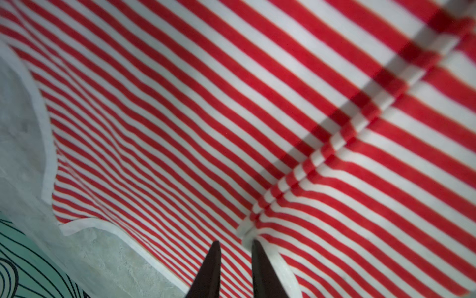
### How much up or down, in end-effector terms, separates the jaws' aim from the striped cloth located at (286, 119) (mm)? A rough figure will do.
65 millimetres up.

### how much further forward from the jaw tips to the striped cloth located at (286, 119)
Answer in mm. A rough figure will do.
15 millimetres.

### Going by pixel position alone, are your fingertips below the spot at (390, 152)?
Yes.

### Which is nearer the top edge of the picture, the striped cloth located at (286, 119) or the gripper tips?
The striped cloth located at (286, 119).

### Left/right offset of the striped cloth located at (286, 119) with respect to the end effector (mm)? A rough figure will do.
25 millimetres to the right.

